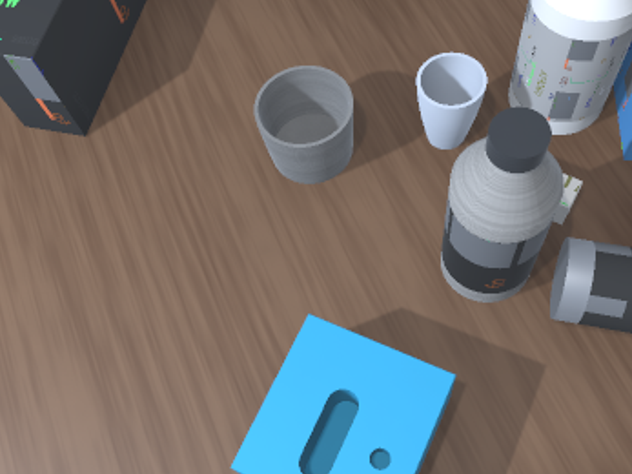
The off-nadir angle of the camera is 28 deg.
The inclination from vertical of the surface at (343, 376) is 90 deg.
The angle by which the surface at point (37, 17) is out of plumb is 90 deg.
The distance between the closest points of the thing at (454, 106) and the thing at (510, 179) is 5.3 centimeters.
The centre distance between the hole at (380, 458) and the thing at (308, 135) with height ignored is 24.1 centimeters.
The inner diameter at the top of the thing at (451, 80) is 4.1 centimeters.
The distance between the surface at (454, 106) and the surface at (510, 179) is 12.0 centimeters.
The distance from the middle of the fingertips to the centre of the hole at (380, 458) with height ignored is 5.4 centimeters.
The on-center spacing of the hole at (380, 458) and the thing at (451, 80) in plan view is 24.9 centimeters.
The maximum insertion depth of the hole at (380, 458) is 1.3 centimeters.
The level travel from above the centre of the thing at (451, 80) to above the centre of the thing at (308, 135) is 10.0 centimeters.
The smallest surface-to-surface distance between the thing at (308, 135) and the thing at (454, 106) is 4.3 centimeters.
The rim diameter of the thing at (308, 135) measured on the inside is 6.2 centimeters.
